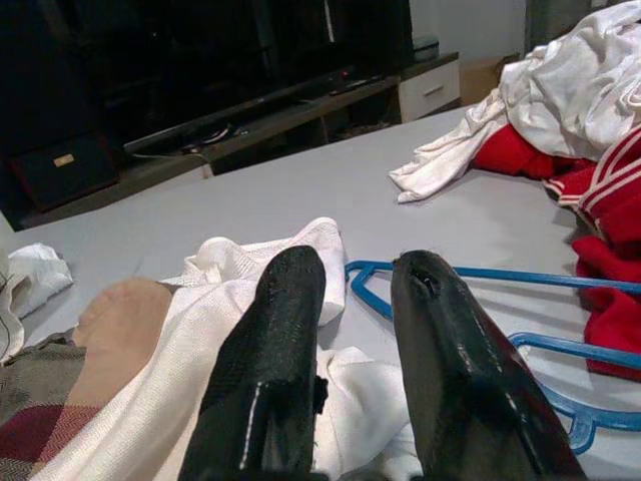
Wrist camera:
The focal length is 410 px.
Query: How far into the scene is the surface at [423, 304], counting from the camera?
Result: Maybe 7.6 cm.
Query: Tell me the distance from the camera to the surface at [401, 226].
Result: About 36.9 cm from the camera.
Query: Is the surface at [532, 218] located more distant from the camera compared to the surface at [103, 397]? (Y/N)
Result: Y
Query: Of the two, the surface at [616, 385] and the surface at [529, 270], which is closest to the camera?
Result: The surface at [616, 385] is closer.
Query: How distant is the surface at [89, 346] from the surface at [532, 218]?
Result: approx 31.9 cm
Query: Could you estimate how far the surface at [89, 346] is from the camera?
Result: About 18.6 cm from the camera.
